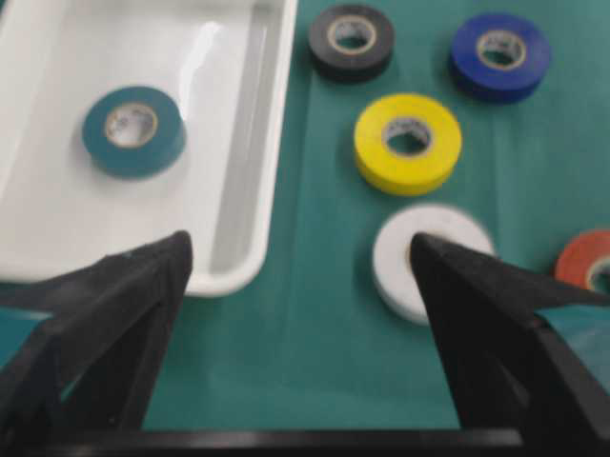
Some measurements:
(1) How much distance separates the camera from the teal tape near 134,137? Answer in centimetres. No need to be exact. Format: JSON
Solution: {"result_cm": 44}
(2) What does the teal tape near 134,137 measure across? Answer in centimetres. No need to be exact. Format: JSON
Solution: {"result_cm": 7}
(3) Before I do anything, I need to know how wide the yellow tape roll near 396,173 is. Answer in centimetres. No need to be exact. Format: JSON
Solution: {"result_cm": 7}
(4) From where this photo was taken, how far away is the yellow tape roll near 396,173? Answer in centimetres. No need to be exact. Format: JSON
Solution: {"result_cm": 42}
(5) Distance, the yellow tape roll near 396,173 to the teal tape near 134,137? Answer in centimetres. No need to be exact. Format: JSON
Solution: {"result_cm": 19}
